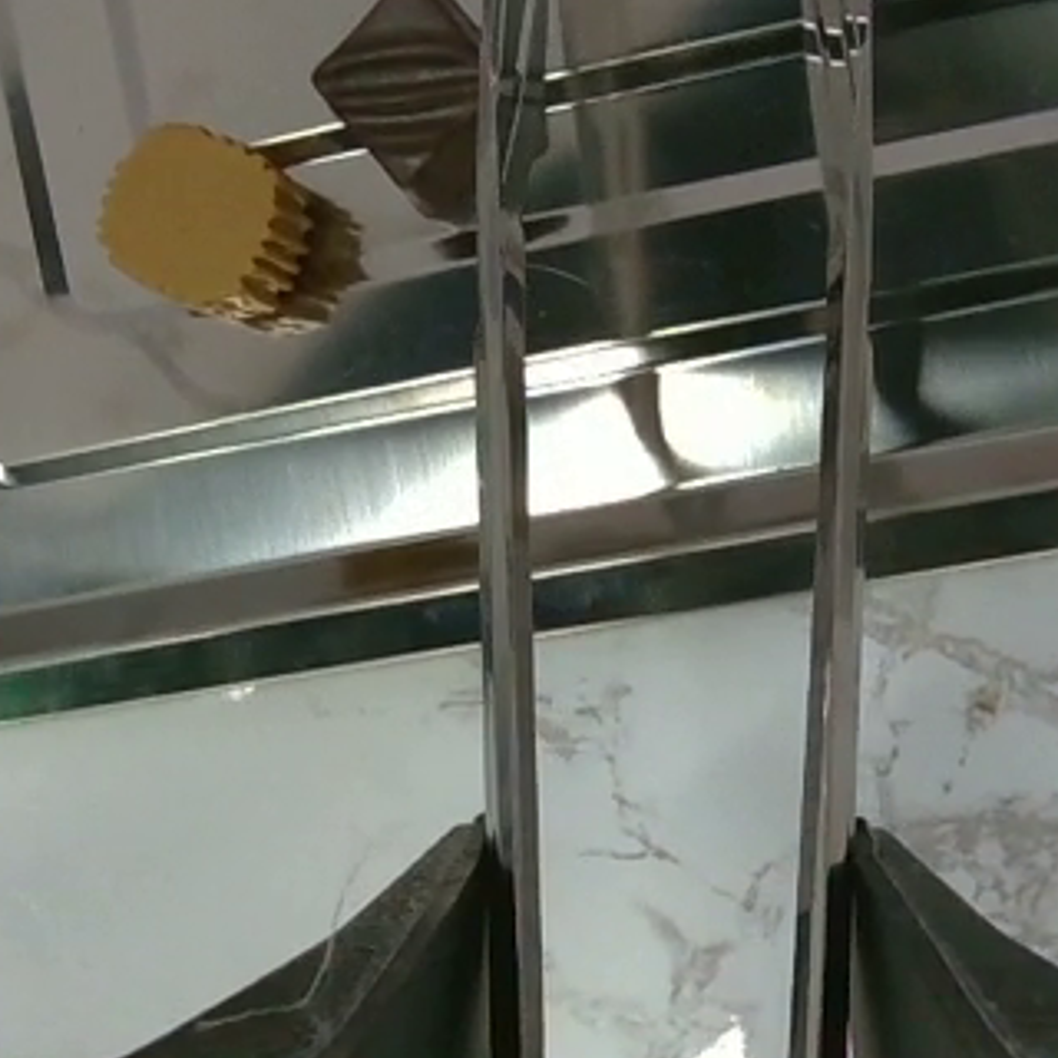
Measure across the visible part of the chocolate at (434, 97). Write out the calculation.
Real size: about 2.1 cm
Endpoints: (372, 152), (477, 60)
Size in the image = sqrt((477 - 372)^2 + (152 - 60)^2) = 140 px
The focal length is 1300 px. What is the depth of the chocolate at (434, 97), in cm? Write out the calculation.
Depth = focal length * real size / size in the image = 1300 * 2.1 / 140 = 19.5 cm
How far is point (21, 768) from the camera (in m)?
0.23
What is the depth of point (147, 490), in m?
0.23
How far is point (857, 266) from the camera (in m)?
0.21
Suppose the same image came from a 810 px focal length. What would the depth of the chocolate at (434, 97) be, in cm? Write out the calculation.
Depth = focal length * real size / size in the image = 810 * 2.1 / 140 = 12.2 cm
